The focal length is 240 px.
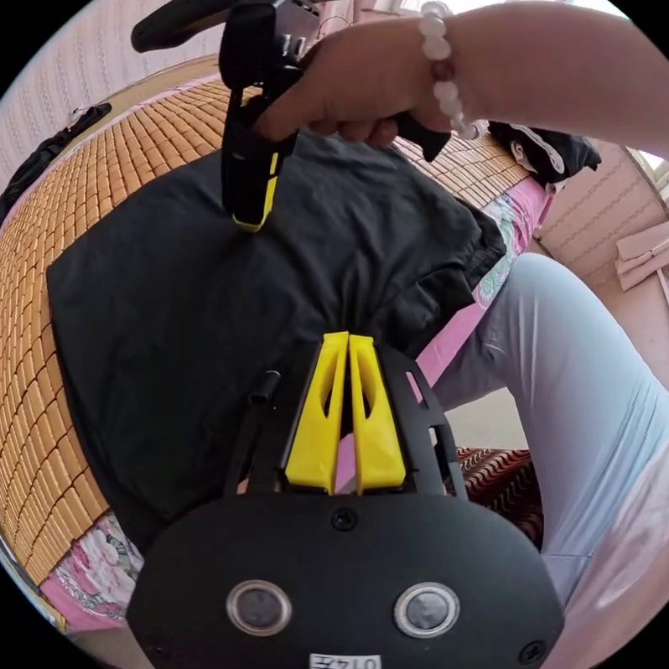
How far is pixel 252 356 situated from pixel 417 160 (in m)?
0.358

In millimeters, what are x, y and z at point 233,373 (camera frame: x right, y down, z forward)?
(-70, 27, 155)

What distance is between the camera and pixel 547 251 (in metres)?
1.072

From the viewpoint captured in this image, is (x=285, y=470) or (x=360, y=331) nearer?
(x=285, y=470)

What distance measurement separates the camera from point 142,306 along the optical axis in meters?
0.157

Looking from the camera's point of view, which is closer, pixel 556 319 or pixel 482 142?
pixel 556 319

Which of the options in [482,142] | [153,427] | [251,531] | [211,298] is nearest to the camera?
[251,531]

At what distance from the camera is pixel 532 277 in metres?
0.249

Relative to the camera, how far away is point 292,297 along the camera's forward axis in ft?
0.587

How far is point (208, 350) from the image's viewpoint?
157mm

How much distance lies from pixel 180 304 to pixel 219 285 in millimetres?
35

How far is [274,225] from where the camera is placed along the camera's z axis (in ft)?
0.645

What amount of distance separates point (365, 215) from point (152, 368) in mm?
230

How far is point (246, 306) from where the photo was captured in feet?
0.564

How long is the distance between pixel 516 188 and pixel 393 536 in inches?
22.22

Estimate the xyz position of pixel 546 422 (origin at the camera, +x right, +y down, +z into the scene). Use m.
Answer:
(0.239, 0.102, 0.188)

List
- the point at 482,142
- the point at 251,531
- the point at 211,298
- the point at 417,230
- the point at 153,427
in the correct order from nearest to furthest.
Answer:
the point at 251,531 → the point at 153,427 → the point at 211,298 → the point at 417,230 → the point at 482,142

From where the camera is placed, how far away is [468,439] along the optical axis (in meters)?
0.665

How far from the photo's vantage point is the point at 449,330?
220mm

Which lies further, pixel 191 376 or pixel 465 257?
pixel 465 257

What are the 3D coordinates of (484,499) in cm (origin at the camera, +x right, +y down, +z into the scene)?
(23.0, 26.0, 26.6)

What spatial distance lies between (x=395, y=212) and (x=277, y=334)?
0.551ft

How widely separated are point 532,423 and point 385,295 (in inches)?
9.77
